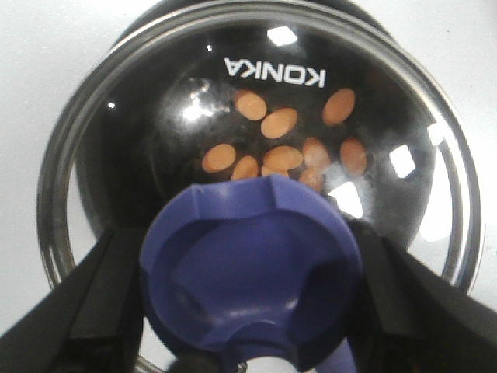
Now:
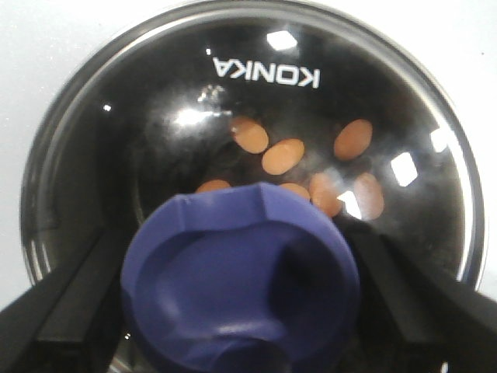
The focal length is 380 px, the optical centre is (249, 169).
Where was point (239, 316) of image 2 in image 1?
moved
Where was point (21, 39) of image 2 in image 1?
[63, 29]
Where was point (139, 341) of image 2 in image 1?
on the gripper
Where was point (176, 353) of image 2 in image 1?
on the gripper
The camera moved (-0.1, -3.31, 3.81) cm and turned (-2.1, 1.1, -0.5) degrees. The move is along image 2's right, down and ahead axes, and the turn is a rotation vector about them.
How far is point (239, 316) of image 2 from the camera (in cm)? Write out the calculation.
Match in image 1: it moved, so can't triangulate
Depth ≈ 8.4 cm
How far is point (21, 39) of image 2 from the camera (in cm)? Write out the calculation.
Match in image 1: (63, 29)
Lens distortion: small
Corrected for the turn = (63, 29) rotated by (2.1, -1.1, 0.5) degrees = (52, 10)
Disparity in x = 52 − 21 = 31 px
Pixels from centre = 52 − 249 = -197 px
Depth = (focal length × move right − pixels from centre × move ahead) ÷ disparity = (380 × (-0.1) − (-197) × 3.81) ÷ 31 = (-38 − (-750.57)) ÷ 31 = 712.57 ÷ 31 = 23.0 cm
